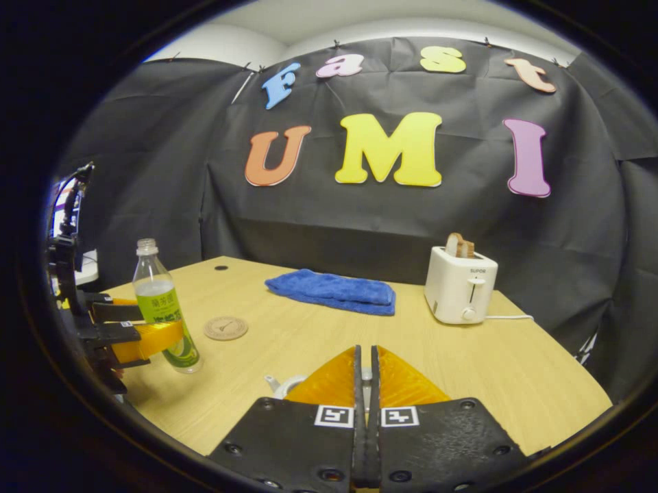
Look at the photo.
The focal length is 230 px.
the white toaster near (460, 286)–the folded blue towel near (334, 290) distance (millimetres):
313
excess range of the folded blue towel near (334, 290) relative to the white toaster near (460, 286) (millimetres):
182
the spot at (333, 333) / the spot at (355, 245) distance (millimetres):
376
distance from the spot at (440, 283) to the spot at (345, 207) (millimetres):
410
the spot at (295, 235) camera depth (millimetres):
791
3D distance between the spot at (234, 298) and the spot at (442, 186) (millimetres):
685
